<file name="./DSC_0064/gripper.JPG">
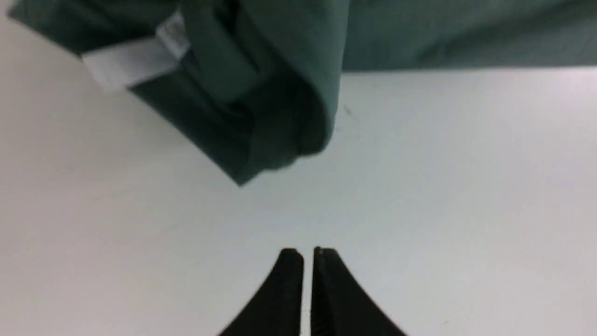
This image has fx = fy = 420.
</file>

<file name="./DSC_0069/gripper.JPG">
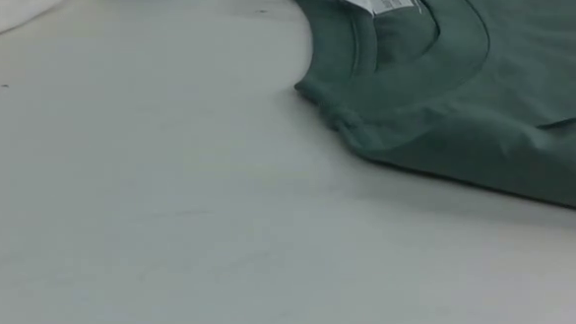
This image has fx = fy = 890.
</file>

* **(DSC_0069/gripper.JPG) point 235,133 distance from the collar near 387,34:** 10.4 cm
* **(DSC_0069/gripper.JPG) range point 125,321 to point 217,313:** 3.1 cm
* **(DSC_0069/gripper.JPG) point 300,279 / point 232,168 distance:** 6.4 cm
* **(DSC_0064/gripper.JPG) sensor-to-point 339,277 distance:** 9.6 cm
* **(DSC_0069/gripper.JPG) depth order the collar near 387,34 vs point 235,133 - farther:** the collar near 387,34
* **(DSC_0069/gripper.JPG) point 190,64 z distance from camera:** 41.7 cm
